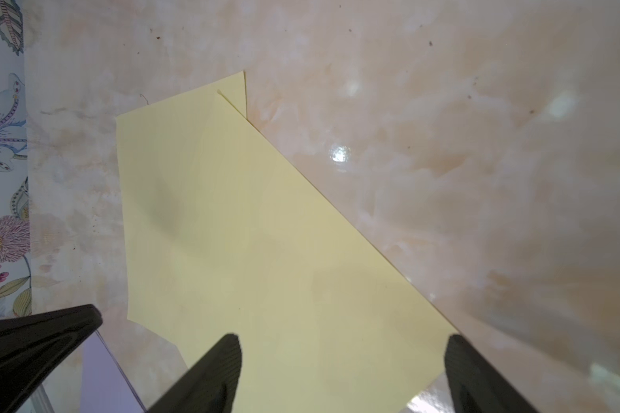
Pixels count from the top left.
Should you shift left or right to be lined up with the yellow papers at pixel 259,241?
The answer is left.
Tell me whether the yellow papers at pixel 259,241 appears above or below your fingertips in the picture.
The yellow papers at pixel 259,241 appears above the fingertips in the picture.
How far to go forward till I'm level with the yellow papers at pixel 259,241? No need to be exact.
0.08 metres or so.
